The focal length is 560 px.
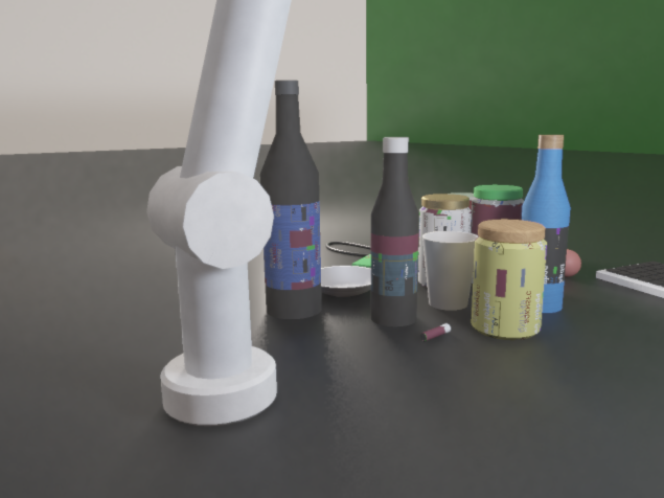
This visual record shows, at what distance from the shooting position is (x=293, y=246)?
714 millimetres

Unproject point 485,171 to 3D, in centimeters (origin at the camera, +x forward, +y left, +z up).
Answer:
(266.3, -73.2, 37.1)

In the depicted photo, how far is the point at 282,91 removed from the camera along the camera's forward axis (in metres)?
0.694

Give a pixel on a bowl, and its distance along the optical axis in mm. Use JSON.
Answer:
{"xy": [345, 279], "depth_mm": 887}

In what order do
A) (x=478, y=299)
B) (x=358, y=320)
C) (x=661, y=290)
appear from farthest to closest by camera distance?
(x=661, y=290) > (x=358, y=320) > (x=478, y=299)

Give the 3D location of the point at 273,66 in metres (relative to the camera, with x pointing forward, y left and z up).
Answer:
(0.476, 0.049, 0.154)

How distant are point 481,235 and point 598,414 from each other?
0.781ft

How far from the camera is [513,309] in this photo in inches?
25.15

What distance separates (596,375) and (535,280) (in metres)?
0.123

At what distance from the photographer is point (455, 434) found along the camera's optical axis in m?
0.462

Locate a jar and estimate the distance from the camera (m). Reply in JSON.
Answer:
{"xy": [508, 278], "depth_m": 0.632}

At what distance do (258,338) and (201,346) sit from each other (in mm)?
190

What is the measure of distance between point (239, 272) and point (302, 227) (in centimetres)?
23.3

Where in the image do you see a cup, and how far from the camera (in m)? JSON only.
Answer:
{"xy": [449, 268], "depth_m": 0.739}

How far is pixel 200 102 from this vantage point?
0.464 metres

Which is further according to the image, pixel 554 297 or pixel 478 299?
pixel 554 297

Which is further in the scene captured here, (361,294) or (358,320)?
(361,294)

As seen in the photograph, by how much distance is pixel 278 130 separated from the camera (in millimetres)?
707

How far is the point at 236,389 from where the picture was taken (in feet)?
1.573

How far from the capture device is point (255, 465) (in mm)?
428
